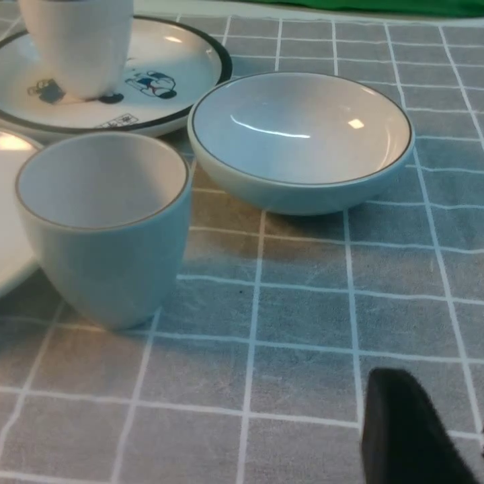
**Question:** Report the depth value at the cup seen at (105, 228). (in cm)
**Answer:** Depth: 22.9 cm.

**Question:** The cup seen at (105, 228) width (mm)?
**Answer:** About 66 mm, judging by the image.

